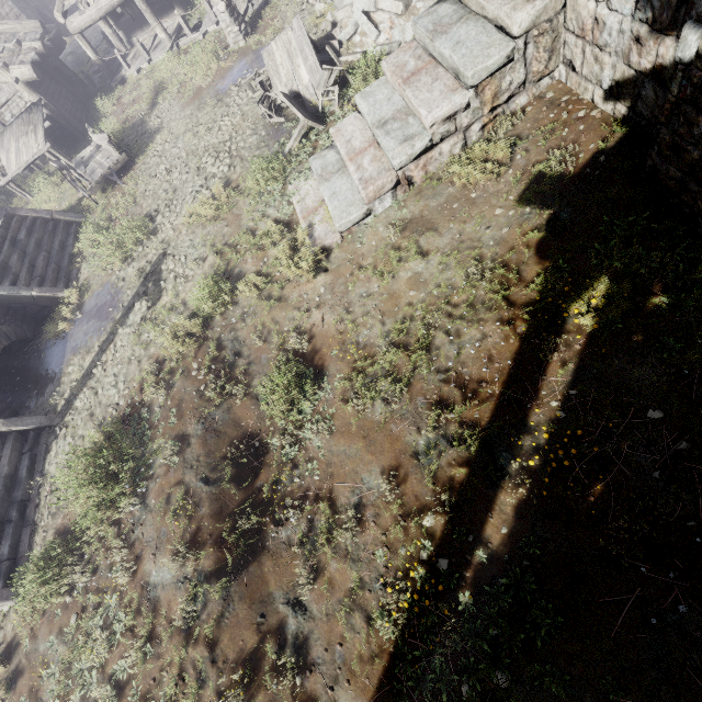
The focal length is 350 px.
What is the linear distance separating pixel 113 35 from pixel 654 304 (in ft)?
84.9

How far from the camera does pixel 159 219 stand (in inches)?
414

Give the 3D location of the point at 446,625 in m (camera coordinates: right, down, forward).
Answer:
(1.12, 3.20, 4.09)

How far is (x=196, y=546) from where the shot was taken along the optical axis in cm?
573

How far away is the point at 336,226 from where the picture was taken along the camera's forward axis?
22.8 feet

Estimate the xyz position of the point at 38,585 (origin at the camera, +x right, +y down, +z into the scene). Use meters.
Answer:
(-5.80, 4.35, 6.53)

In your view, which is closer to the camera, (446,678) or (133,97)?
(446,678)

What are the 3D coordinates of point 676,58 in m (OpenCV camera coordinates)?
(3.17, -2.85, 3.42)

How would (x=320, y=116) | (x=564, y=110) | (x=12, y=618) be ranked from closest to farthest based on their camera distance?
1. (x=564, y=110)
2. (x=12, y=618)
3. (x=320, y=116)

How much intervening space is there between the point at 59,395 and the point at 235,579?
723 cm

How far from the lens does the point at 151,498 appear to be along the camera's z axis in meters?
6.46

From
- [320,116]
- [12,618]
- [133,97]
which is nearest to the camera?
[12,618]

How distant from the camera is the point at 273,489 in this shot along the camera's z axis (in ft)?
19.9

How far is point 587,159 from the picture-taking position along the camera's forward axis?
16.6 ft

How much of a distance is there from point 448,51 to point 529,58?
49.6 inches

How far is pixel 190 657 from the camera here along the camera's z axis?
5047mm

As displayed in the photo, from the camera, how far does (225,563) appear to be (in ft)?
18.1

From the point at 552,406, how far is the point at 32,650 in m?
9.61

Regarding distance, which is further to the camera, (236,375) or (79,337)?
(79,337)

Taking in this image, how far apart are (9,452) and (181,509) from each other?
5351 mm

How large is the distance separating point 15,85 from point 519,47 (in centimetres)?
2008

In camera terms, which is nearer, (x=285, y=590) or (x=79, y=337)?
(x=285, y=590)

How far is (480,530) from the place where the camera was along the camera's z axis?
4363 millimetres
